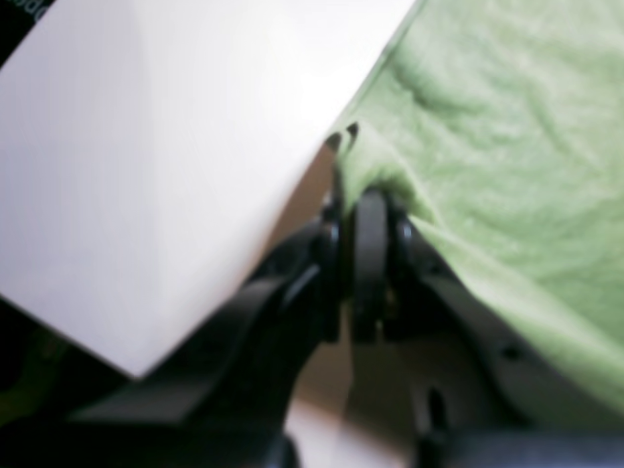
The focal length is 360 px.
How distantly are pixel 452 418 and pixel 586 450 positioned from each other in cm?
3.6

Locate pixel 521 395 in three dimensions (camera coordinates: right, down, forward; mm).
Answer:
(32, 25, 52)

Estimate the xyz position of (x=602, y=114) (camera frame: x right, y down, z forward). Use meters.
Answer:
(0.184, -0.076, 0.210)

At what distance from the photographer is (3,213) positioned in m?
0.22

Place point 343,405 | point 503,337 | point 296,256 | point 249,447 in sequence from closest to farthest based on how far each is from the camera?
point 249,447
point 503,337
point 296,256
point 343,405

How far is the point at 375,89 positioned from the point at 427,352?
0.18m

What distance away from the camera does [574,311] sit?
19.3cm

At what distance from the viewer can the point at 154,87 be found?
22.9 centimetres

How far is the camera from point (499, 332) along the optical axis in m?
0.07

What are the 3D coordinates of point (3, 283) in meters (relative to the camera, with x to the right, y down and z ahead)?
(-0.165, 0.027, 0.215)

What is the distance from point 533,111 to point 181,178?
21.6cm

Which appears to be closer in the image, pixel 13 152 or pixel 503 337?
pixel 503 337

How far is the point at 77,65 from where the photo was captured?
23.5 centimetres

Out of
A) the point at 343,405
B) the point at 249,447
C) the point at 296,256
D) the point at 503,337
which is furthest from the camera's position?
the point at 343,405

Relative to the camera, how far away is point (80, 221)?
0.22 metres

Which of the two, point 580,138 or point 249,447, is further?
point 580,138

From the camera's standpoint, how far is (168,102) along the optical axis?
227 millimetres

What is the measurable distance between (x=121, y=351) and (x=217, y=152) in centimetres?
11.9

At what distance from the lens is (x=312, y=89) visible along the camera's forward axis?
222mm

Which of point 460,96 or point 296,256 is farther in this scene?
point 460,96

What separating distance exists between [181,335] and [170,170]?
0.305 ft

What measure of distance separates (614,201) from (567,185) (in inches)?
1.26

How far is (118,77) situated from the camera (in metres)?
0.23
